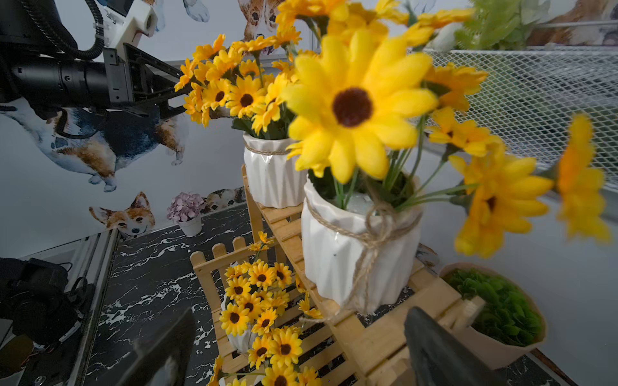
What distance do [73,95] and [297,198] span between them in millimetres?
316

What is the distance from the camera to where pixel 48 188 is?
578 millimetres

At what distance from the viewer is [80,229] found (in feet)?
2.139

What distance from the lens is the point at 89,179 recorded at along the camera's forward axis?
605 millimetres

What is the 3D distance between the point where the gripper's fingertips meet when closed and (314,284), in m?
0.092

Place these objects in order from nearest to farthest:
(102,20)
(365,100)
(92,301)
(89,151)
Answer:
(365,100)
(102,20)
(92,301)
(89,151)

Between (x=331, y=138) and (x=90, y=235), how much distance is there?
907 millimetres

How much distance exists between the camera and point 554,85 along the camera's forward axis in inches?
8.74

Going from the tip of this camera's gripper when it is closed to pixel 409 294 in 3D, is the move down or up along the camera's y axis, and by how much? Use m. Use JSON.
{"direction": "down", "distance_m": 0.027}

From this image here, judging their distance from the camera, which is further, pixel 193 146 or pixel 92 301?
pixel 193 146

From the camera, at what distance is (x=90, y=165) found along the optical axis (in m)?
0.591

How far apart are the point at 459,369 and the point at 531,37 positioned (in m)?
0.441

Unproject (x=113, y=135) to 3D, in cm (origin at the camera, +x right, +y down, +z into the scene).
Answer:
(-50.4, -15.1, 58.5)

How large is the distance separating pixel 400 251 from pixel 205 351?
17.05 inches

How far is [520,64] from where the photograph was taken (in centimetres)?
23.3

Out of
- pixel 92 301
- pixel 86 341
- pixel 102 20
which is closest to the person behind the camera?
pixel 102 20

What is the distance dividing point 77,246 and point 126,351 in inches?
16.88

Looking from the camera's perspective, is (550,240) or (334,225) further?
(550,240)

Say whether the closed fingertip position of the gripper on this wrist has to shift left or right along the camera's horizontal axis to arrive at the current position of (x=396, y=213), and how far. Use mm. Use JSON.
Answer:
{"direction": "right", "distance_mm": 54}

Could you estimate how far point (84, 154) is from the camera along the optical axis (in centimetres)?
57.6

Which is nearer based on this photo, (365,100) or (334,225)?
(365,100)

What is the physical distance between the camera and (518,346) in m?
0.295

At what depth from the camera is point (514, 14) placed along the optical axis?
244 millimetres

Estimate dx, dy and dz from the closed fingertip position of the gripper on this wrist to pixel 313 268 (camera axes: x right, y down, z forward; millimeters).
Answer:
(10, 2, 72)

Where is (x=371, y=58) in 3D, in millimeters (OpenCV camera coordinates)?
(20, -36, 60)

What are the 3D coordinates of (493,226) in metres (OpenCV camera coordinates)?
(0.073, 0.011, 0.082)

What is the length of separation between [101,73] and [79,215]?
1.866 ft
